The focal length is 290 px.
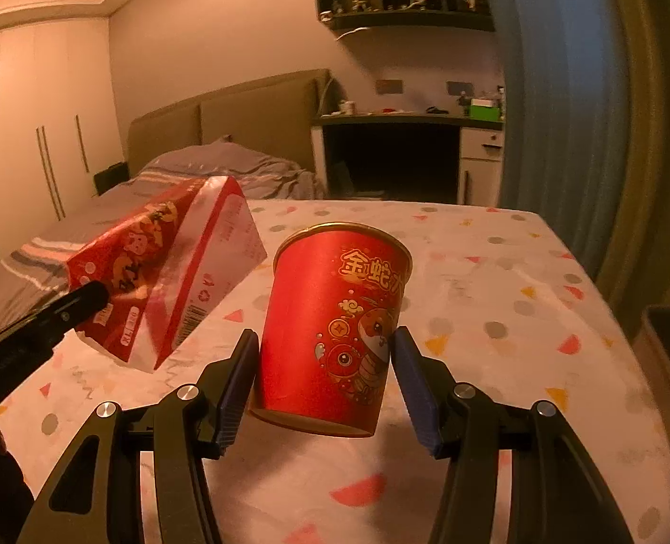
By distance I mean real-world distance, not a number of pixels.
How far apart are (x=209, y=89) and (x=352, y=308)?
7.870 ft

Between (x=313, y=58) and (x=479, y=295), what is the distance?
1916 millimetres

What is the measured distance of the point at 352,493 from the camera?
16.0cm

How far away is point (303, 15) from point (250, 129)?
2.973 ft

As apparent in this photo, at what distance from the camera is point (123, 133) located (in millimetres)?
2142

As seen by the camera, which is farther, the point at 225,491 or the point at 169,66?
the point at 169,66

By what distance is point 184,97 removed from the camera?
6.091 feet

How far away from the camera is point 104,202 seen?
1.458 m

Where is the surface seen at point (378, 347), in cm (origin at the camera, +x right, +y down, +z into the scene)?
(1.6, 2.8, 10.6)

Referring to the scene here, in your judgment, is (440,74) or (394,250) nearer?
(394,250)

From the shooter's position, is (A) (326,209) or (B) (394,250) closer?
(B) (394,250)

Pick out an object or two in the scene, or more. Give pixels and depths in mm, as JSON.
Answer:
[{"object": "desk", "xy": [402, 144], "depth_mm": 1449}, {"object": "red paper cup", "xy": [333, 329], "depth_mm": 102}]

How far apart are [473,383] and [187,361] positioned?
28.3cm

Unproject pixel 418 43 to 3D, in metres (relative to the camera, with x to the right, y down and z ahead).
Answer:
(0.540, -1.429, 1.382)

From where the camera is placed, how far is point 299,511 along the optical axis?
0.490ft

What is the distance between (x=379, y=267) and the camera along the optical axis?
120mm

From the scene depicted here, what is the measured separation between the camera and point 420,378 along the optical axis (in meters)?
0.084

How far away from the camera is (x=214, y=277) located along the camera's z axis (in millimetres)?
179
